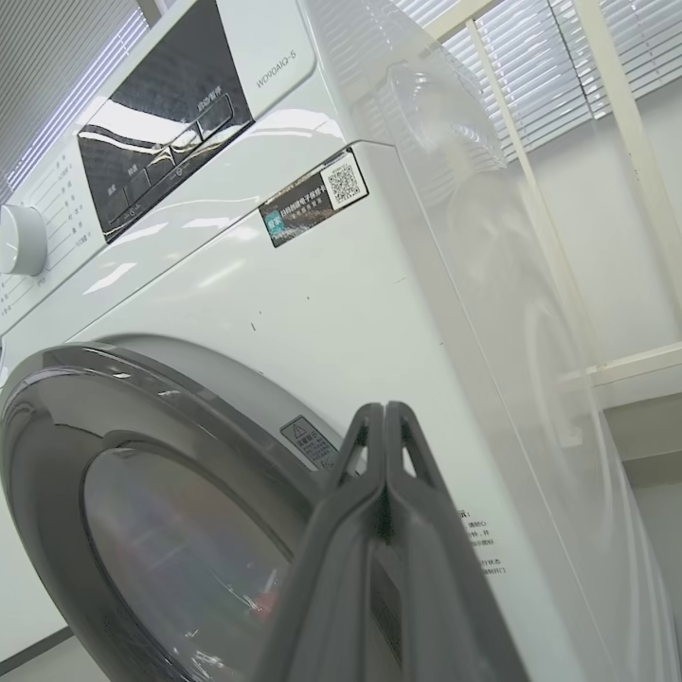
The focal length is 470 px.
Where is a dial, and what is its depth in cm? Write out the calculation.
Location: (21, 241)
Endpoints: (17, 274), (26, 206)
Apparent span = sqrt((26 - 17)^2 + (274 - 206)^2) = 69 px
Physical span: about 5.2 cm
Distance from the camera = focal length * physical span / apparent span = 470 * 5.2 / 69 = 35.4 cm
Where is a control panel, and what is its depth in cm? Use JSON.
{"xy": [162, 114], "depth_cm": 28.3}
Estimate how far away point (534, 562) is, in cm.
23.0
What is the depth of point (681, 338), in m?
0.989
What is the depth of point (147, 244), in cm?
30.8
